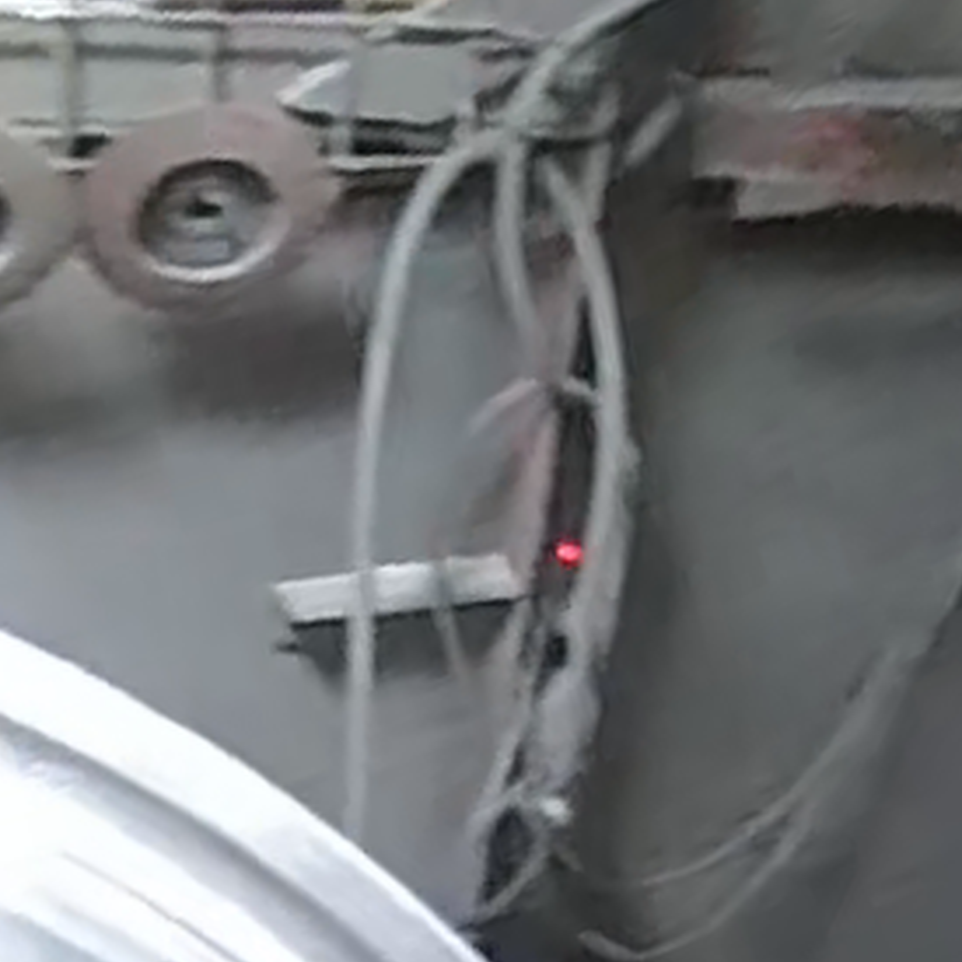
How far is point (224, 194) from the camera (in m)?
0.72
